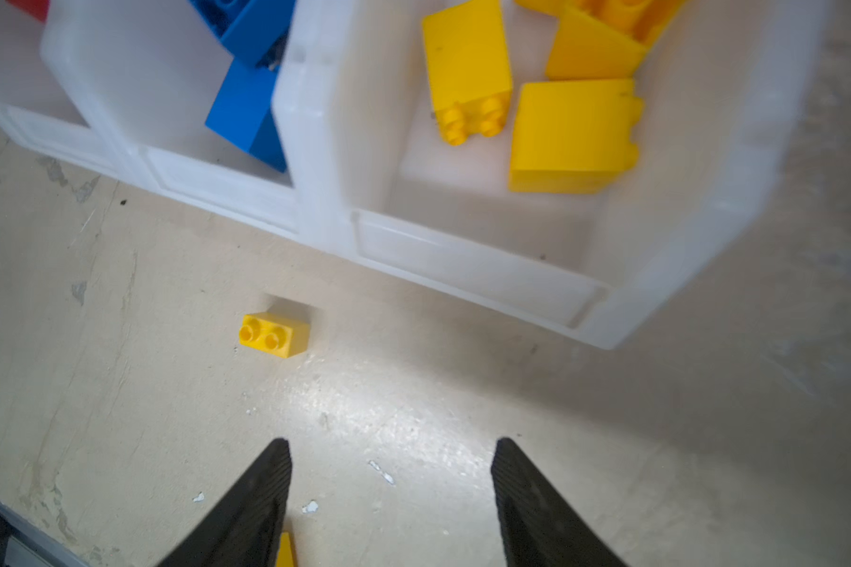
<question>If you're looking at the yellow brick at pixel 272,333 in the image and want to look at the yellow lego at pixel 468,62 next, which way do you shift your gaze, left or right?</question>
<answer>right</answer>
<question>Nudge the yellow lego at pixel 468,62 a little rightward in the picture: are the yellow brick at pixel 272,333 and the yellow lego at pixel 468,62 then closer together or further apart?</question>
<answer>further apart</answer>
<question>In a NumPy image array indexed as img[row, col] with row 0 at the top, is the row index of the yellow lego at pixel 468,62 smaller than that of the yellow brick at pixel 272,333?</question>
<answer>yes</answer>
